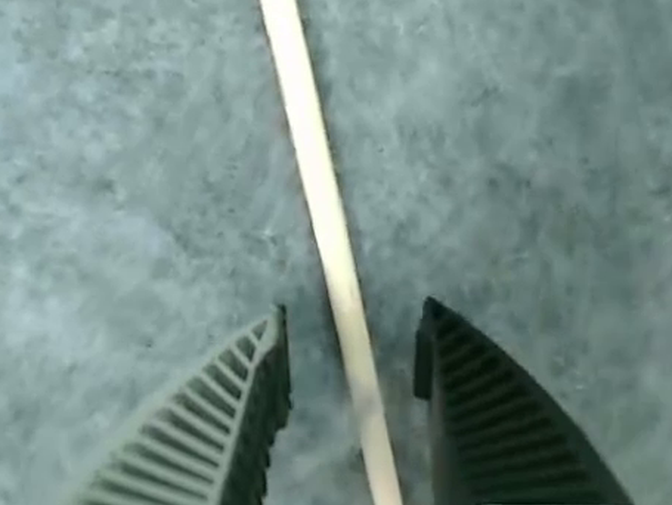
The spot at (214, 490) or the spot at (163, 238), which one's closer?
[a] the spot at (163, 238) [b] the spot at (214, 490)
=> b
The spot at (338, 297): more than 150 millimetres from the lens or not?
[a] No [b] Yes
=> a
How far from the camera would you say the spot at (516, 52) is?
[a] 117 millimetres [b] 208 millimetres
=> a
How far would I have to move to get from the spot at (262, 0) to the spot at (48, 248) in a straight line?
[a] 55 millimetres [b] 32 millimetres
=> a
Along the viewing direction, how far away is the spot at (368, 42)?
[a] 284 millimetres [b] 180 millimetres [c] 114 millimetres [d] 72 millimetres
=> c
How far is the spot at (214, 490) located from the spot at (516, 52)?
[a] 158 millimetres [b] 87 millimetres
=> b
